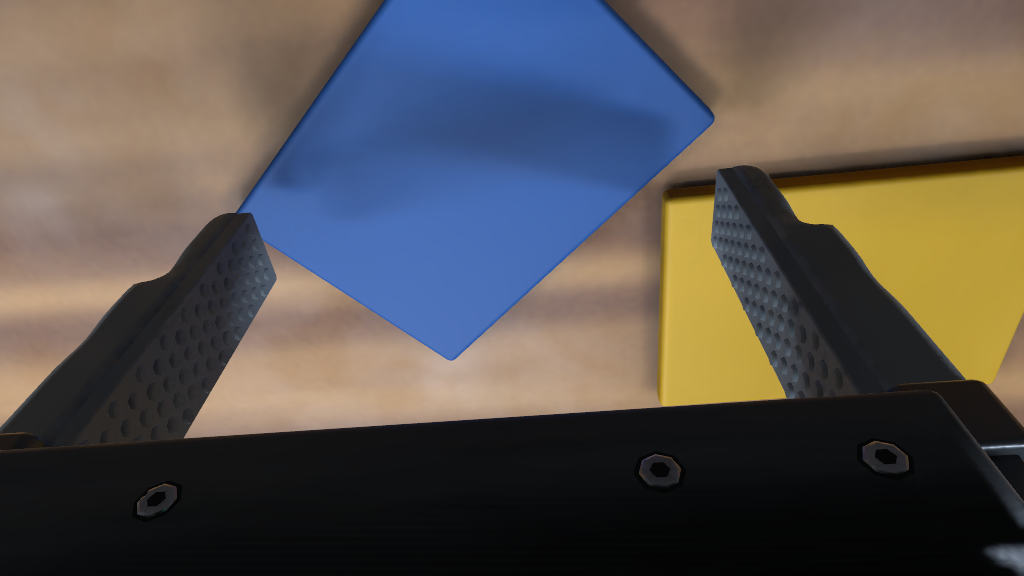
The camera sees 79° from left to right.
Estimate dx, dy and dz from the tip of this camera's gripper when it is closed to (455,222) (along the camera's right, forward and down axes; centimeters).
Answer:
(-0.9, 2.2, -0.3)

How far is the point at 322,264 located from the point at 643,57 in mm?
106

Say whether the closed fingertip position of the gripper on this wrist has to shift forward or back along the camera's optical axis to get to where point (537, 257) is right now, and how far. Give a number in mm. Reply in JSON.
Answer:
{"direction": "forward", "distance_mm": 28}

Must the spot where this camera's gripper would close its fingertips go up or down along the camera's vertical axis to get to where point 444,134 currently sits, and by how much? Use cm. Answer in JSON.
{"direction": "up", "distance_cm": 2.5}

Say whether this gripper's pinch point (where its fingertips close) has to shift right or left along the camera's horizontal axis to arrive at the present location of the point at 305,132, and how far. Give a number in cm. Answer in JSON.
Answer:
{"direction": "left", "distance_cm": 4.6}

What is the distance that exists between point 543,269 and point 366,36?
0.08 meters

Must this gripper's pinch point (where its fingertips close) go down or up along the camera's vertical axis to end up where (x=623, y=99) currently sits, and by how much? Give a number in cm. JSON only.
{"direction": "up", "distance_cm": 3.2}

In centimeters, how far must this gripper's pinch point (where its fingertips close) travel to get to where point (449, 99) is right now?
3.3

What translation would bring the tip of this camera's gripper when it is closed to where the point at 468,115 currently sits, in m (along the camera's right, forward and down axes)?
(-0.004, 0.005, -0.029)

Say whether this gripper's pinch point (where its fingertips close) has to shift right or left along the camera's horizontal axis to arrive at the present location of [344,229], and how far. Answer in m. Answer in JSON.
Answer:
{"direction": "left", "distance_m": 0.041}

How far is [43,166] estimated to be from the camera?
17.5 cm

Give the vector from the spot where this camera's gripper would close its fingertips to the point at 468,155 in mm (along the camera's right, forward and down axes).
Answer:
(-4, 11, -20)

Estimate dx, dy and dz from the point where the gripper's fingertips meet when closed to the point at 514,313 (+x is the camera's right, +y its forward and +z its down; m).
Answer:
(0.008, 0.050, 0.023)

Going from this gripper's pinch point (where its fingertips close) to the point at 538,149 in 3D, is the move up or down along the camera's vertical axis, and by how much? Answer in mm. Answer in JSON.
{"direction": "up", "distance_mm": 21}

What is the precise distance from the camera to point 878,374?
8.3cm

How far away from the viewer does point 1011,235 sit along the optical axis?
6.84 inches

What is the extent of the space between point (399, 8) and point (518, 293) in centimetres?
8.4

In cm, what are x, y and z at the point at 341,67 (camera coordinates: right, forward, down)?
(-4.2, 15.1, -5.4)

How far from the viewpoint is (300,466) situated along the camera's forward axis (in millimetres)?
65

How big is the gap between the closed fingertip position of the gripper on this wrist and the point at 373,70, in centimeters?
4.6
